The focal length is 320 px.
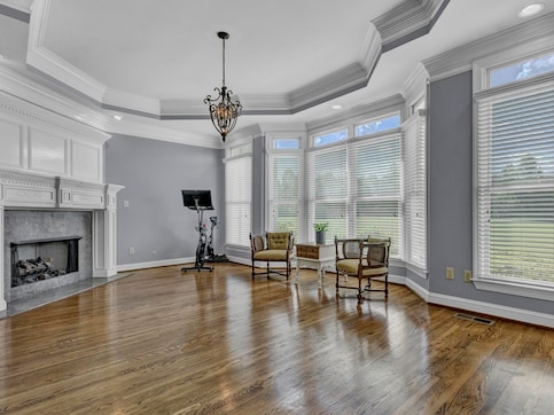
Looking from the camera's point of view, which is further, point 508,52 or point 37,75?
point 37,75

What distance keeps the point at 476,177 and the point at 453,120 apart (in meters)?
0.71

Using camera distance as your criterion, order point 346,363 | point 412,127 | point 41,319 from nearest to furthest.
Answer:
point 346,363, point 41,319, point 412,127

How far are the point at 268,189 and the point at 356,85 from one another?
280 cm

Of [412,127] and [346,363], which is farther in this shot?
[412,127]

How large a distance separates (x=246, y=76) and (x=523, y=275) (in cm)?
444

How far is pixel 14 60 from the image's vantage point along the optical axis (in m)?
4.01

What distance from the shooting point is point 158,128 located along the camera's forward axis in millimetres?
6920

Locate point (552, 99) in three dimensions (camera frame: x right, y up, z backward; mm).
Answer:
(2600, 1022, -2866)

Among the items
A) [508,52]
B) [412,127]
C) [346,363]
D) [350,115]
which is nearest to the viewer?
[346,363]

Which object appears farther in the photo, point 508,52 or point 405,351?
point 508,52

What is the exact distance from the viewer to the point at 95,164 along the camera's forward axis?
5934 mm

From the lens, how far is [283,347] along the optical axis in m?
2.70

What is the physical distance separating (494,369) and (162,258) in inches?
247

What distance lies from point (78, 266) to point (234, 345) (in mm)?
4098

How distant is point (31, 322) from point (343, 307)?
132 inches

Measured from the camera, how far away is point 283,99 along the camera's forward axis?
19.2 ft

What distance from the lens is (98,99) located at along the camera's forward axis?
559 cm

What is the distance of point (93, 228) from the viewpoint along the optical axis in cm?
590

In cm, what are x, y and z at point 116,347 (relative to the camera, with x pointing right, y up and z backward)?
(-134, -119, -284)

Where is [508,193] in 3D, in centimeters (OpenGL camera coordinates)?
(240, 15, -316)

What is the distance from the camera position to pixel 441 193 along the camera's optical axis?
3.74m

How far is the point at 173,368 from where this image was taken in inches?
95.1
